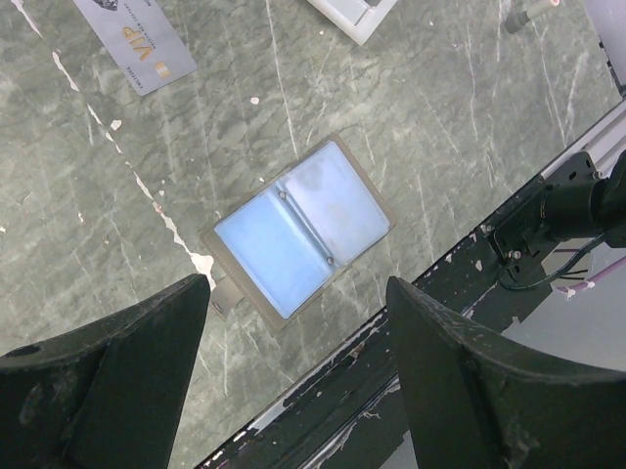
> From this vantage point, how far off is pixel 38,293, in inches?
About 10.4 in from the camera.
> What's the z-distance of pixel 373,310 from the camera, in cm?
That's 36.4 cm.
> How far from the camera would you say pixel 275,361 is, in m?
The depth is 0.327 m.
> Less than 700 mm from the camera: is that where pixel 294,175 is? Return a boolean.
True
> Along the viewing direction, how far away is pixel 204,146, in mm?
About 312 mm from the camera.
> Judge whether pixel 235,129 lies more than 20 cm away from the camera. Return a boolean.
True
